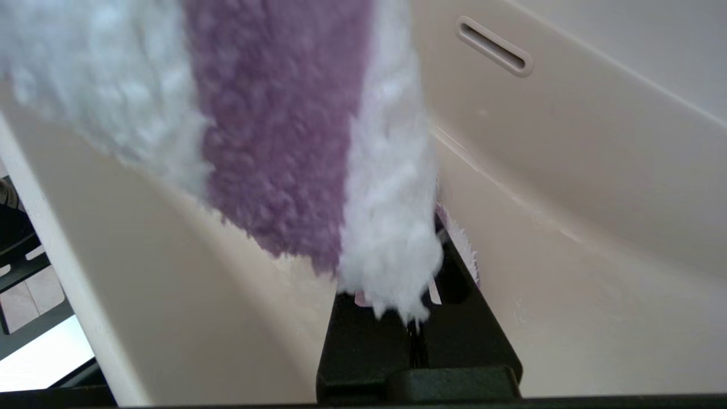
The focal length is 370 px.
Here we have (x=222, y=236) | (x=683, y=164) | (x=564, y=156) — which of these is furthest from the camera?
(x=222, y=236)

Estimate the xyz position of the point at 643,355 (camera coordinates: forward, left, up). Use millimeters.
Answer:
(226, -173, -93)

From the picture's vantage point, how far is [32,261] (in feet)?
1.25

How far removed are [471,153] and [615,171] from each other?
0.12 metres

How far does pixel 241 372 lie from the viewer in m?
0.24

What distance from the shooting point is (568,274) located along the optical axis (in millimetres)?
263

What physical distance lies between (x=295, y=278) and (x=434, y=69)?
21.3 cm

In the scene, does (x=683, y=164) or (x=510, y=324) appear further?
(x=510, y=324)

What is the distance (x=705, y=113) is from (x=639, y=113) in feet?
0.09

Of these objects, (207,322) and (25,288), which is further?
(25,288)

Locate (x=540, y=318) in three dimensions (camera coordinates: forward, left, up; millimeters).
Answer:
(258, -124, -79)

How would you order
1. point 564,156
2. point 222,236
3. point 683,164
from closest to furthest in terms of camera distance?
point 683,164 → point 564,156 → point 222,236

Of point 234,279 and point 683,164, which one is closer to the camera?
point 683,164

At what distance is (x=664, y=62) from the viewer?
0.621 ft

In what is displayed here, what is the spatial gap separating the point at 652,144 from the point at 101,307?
31.9cm

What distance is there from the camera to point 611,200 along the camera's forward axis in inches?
9.39

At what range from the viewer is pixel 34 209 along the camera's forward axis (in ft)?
0.74

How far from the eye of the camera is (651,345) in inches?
8.88

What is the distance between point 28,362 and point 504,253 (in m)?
0.46

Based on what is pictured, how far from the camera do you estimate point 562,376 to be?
23.9 centimetres

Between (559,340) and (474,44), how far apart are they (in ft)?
0.71

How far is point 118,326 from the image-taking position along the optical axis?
199mm

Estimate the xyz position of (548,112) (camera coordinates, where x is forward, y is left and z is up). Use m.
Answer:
(0.244, -0.123, 0.063)
